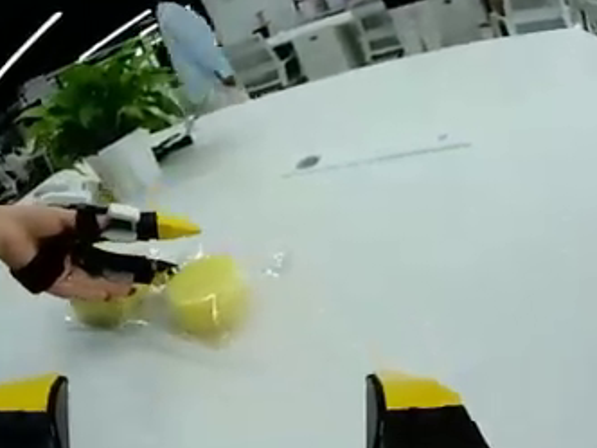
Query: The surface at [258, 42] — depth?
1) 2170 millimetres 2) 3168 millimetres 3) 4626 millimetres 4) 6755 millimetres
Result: 2
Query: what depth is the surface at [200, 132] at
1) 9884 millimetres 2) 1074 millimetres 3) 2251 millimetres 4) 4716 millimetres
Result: 2
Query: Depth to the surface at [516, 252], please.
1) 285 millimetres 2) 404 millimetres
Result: 1
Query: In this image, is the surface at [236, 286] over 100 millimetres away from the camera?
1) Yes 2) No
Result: 1
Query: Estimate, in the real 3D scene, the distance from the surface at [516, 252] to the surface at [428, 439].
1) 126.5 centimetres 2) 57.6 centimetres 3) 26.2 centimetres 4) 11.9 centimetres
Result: 3
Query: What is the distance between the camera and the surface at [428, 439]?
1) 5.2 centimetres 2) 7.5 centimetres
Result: 2
